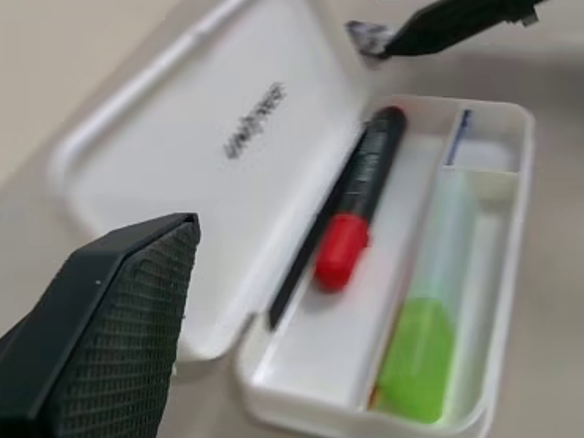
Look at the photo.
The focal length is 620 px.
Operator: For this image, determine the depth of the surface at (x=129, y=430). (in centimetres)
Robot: The camera is 7.7cm from the surface at (x=129, y=430).
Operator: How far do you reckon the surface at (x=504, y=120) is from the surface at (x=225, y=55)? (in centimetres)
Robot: About 15.6cm, straight-line.
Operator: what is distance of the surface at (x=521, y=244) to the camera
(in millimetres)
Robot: That's 264mm.
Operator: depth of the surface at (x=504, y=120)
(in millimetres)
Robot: The surface at (x=504, y=120) sits about 326mm away.
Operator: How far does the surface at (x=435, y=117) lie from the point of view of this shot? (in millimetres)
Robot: It's about 341mm away.
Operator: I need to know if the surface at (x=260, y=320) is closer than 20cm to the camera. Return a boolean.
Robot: false
